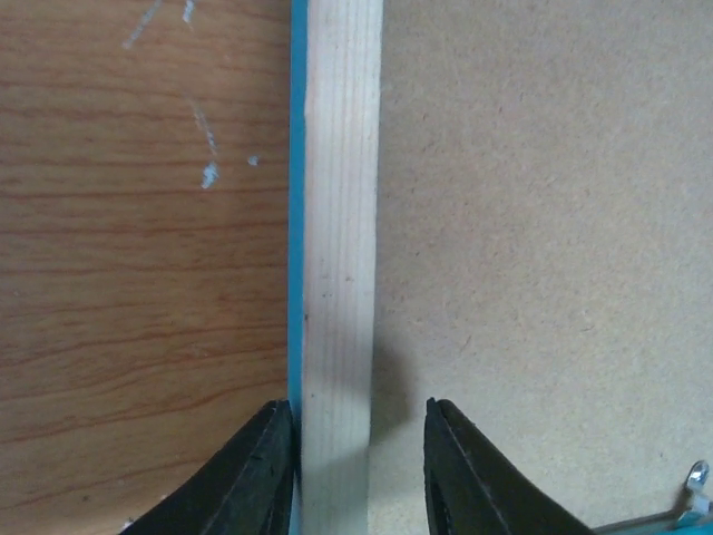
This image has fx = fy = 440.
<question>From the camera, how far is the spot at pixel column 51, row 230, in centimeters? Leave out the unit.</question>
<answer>8.7</answer>
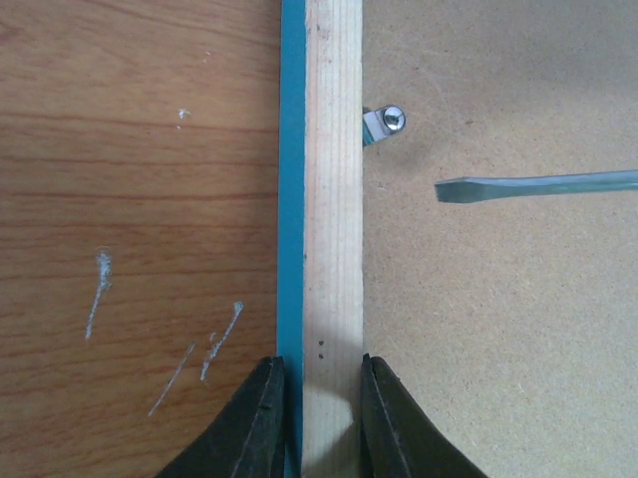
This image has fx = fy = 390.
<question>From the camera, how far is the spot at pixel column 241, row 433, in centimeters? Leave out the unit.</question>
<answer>6.0</answer>
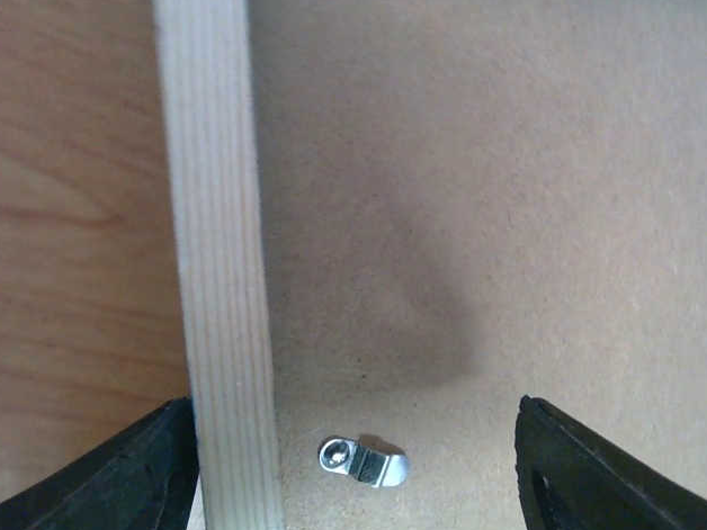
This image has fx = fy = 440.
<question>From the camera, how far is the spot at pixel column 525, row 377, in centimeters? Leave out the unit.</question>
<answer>12.7</answer>
